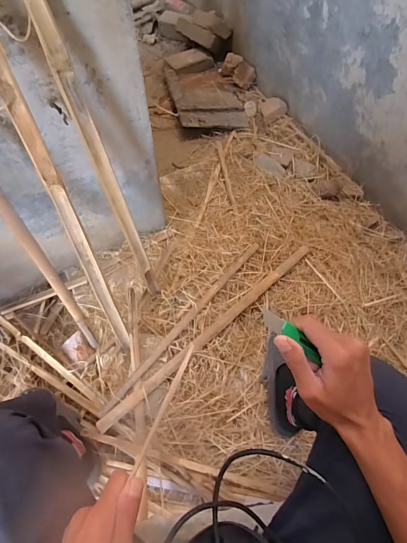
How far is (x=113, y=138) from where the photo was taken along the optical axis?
0.774m

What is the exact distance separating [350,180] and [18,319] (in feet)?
3.911

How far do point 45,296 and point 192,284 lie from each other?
47.3cm

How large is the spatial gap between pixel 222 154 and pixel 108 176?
0.684 metres

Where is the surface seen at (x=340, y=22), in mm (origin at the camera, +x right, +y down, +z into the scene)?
(422, -769, 1038)

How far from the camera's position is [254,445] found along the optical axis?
33.67 inches

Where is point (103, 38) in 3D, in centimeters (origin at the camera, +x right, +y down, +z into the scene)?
(-17.6, -41.1, 59.3)

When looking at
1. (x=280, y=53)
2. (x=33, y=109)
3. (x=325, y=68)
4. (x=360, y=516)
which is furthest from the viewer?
(x=280, y=53)

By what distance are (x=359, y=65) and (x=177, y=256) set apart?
0.815m

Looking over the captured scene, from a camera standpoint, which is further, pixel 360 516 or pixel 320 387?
pixel 360 516

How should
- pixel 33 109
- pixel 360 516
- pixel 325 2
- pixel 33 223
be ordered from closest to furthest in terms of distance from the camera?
pixel 360 516 → pixel 33 109 → pixel 33 223 → pixel 325 2

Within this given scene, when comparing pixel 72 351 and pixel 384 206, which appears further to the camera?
pixel 384 206

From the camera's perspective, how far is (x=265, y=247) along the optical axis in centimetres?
108.1

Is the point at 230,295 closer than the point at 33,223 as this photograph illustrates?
No

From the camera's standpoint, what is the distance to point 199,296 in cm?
99.0

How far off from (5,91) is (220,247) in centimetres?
69.8

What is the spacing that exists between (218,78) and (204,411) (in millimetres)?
1396

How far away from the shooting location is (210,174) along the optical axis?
1.262 metres

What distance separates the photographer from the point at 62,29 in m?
0.558

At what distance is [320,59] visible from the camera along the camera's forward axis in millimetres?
1156

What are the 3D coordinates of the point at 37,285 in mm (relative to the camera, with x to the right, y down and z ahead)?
(-531, 45, 1075)

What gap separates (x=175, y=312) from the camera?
3.217 feet

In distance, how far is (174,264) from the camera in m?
1.083
